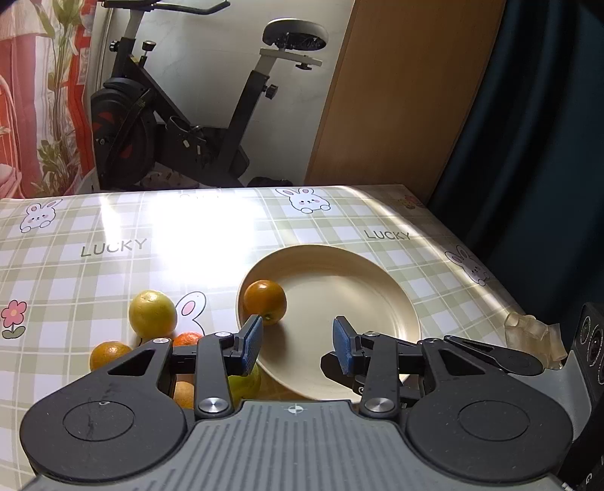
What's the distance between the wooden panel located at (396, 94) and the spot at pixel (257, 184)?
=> 87.6 cm
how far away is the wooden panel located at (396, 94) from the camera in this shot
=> 49.2 cm
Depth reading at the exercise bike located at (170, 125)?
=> 71.4 cm
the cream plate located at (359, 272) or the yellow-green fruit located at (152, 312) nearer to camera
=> the yellow-green fruit
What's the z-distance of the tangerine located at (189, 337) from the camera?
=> 21.4 cm
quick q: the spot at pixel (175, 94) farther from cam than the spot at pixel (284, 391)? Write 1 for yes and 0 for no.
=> 1
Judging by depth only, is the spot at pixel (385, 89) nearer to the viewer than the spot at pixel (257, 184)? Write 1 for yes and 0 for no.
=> 1
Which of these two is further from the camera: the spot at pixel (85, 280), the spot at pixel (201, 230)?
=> the spot at pixel (201, 230)
